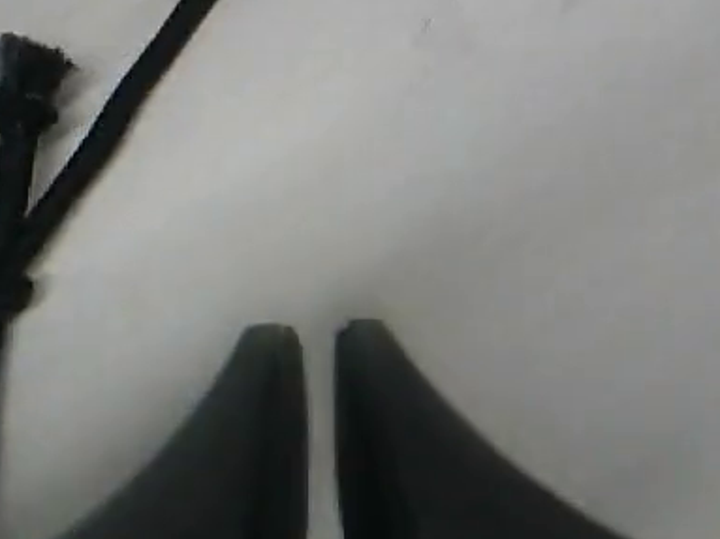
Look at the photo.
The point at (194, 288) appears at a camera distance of 0.23 m.
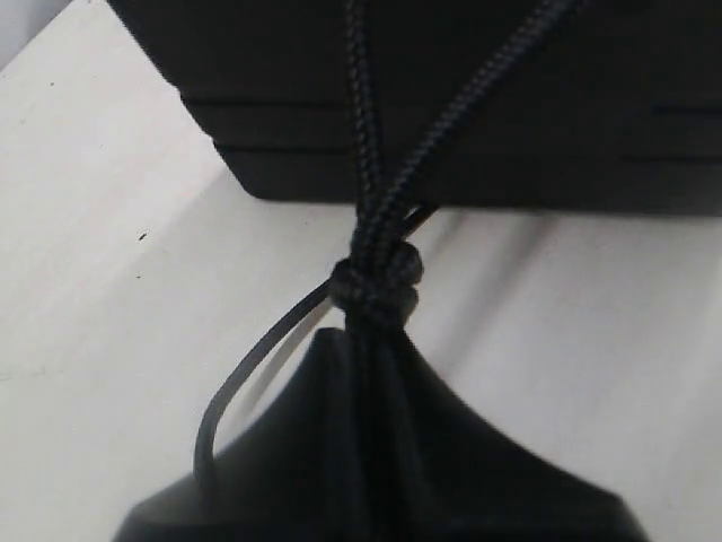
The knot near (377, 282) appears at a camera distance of 0.12 m.
